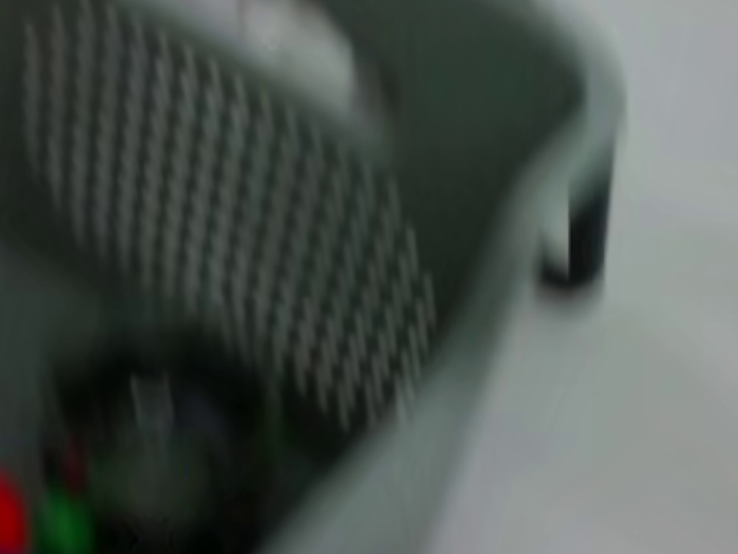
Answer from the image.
i need the depth for pixel (37, 455)
44.0 cm.
i need the depth for pixel (1, 77)
43.6 cm.
Pixel (666, 291) — depth?
56.5 cm.
Please tell me the depth of pixel (698, 531) as seen from the camera.
47.2 cm.
Measure pixel (96, 52) to pixel (666, 291), straight line.
27.5 cm.
Depth reading at pixel (5, 461)?
43.7 cm.
Tell me how far into the scene pixel (266, 160) sits, measured from the camera.
40.3 cm.
Where along the depth axis is pixel (96, 52), counting from the camera?
41.7 cm.
